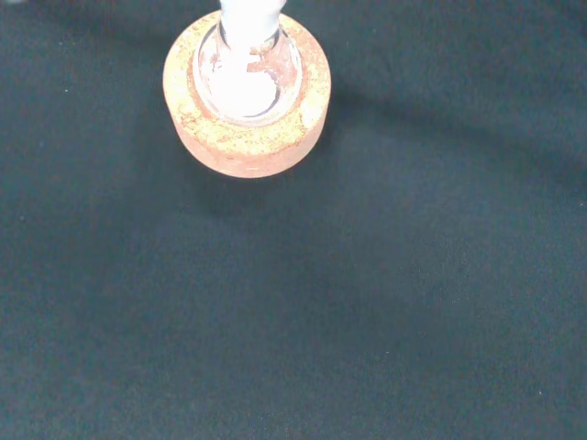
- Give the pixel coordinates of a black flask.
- not visible
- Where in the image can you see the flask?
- [248, 79]
